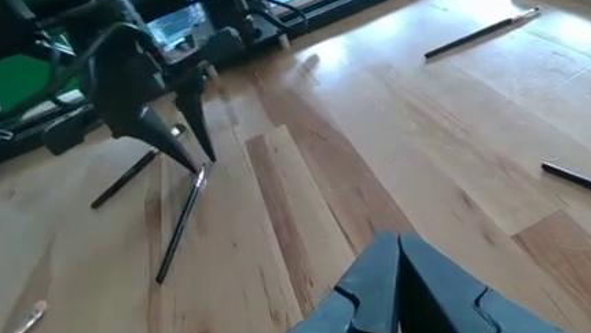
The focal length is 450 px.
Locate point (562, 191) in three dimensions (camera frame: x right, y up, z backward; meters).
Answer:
(0.171, -0.016, -0.262)

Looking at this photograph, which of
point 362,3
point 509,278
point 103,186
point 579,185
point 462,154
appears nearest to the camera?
point 509,278

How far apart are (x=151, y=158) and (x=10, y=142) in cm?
25.9

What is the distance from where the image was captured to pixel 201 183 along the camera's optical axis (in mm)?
426

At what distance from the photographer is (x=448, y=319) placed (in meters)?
0.063

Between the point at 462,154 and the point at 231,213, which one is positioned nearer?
the point at 462,154

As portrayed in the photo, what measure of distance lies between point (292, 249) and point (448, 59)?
268 mm

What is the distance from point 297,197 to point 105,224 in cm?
18.9

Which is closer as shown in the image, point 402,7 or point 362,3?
point 402,7

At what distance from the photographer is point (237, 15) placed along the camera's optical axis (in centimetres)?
62.4

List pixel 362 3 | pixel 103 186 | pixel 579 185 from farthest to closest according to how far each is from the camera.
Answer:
pixel 362 3 → pixel 103 186 → pixel 579 185

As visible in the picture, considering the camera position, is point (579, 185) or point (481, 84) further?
point (481, 84)

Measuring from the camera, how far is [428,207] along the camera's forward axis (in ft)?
0.973

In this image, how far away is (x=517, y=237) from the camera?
250 millimetres

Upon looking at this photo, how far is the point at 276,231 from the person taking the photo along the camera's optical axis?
33.4 cm

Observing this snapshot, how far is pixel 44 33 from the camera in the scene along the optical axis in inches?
12.51

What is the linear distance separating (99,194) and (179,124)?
0.117 metres

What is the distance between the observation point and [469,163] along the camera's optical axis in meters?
0.315

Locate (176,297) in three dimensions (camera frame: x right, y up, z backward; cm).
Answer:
(-8.0, -9.0, -31.9)

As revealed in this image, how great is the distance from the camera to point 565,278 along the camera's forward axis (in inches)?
8.60

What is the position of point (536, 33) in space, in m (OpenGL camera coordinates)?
(0.246, 0.136, -0.425)

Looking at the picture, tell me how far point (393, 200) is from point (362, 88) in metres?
0.182

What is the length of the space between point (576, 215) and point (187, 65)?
0.321m
